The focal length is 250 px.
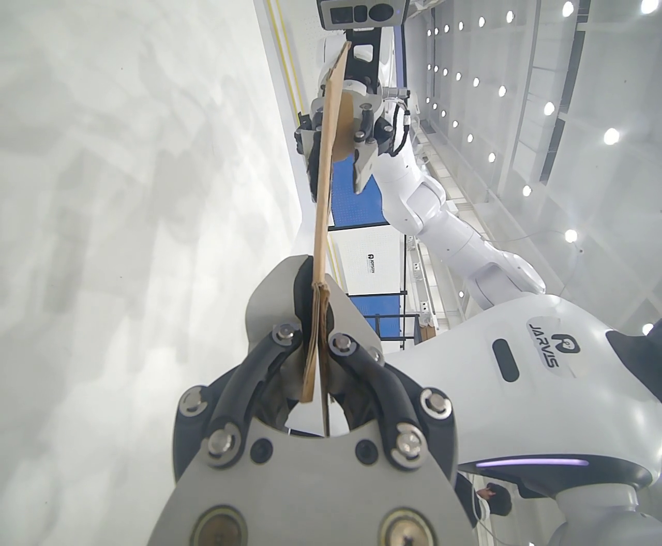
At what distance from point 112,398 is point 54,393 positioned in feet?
0.15

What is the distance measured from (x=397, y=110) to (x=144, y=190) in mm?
285

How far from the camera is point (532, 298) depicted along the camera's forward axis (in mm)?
407

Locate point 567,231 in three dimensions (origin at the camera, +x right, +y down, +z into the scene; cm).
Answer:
(396.5, -72.7, 365.0)

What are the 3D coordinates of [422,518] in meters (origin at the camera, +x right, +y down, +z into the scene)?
(0.022, 0.049, 0.047)

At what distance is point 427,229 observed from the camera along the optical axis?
49.1cm

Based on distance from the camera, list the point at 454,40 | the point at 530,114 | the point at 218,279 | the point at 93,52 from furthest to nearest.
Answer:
1. the point at 454,40
2. the point at 530,114
3. the point at 218,279
4. the point at 93,52

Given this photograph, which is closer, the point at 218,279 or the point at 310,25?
the point at 218,279

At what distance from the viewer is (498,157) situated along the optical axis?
480.4cm

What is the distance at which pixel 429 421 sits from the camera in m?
0.07

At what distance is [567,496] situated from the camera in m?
0.27

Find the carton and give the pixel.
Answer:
(325, 171)

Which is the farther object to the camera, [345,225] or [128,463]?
[345,225]

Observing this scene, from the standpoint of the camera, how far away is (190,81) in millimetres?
292

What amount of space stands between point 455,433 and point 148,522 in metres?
0.29

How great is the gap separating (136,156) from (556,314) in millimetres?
578

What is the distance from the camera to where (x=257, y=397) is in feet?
0.24

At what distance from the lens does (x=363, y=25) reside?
18.0 cm
